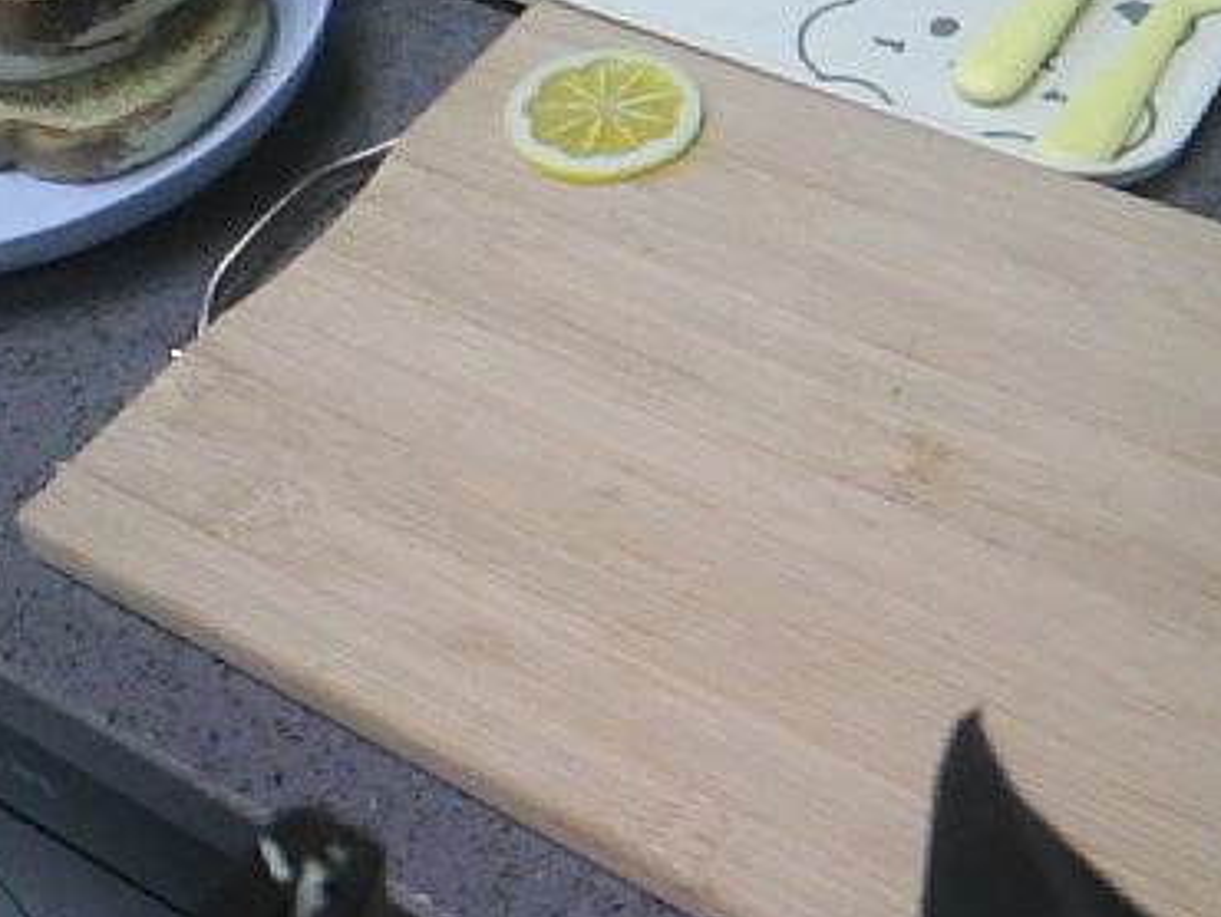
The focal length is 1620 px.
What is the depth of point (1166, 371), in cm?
40.9
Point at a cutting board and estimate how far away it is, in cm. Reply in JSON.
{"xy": [645, 499], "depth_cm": 39.1}
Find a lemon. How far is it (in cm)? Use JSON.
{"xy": [595, 113], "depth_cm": 47.5}
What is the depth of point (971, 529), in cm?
38.1
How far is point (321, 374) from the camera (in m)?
0.422
